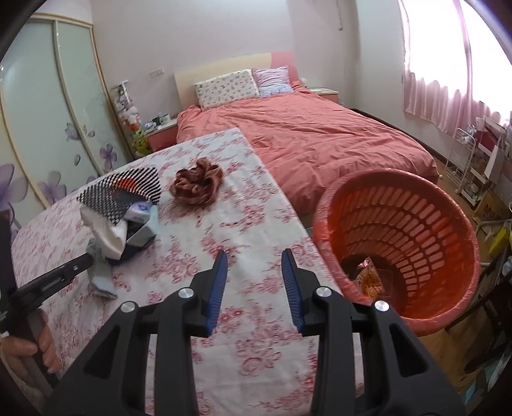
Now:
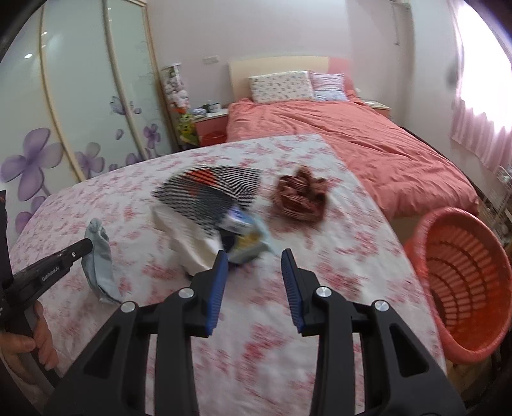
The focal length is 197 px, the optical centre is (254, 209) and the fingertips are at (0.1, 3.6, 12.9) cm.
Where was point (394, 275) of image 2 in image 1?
[281, 240]
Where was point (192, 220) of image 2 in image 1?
[104, 215]
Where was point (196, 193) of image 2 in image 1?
[110, 194]
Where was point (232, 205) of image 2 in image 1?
[137, 200]
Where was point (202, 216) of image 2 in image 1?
[113, 212]
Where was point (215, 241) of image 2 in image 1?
[118, 229]
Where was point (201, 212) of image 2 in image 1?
[113, 208]
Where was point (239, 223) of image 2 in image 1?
[141, 214]
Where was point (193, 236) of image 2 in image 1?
[106, 227]
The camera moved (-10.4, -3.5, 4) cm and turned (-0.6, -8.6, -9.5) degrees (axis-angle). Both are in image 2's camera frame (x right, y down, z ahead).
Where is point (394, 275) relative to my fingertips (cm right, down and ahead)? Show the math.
Same point in image 1: (281, 240)
Lens distortion: too large to triangulate
Estimated depth ≈ 17.4 cm
Right of the camera ≈ 16.0 cm
Down from the camera ≈ 7.5 cm
Offset = (right, down, depth) − fingertips = (16.0, 7.5, 17.4) − (0.1, 3.6, 12.9) = (15.9, 3.9, 4.5) cm
Is that point where the fingertips would close? no
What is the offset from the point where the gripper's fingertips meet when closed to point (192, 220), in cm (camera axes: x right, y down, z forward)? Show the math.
Same point in image 1: (104, 215)
Lens distortion: too large to triangulate
Estimated depth ≈ 19.2 cm
Right of the camera ≈ -6.3 cm
Down from the camera ≈ 1.2 cm
Offset = (right, down, depth) − fingertips = (-6.3, 1.2, 19.2) − (0.1, 3.6, 12.9) = (-6.4, -2.4, 6.3) cm
Is that point where the fingertips would close? no
